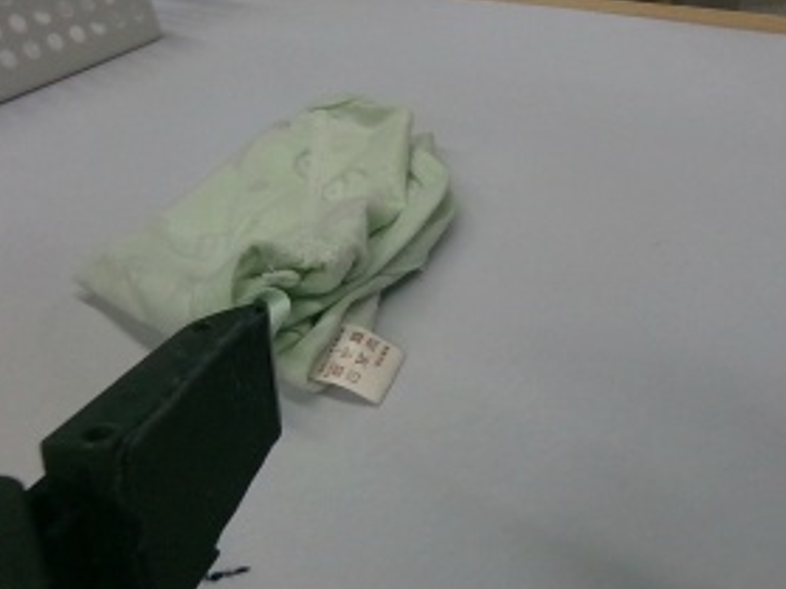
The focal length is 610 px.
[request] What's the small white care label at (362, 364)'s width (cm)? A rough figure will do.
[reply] Approximately 2 cm.
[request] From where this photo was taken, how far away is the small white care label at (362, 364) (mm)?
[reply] 182 mm from the camera.
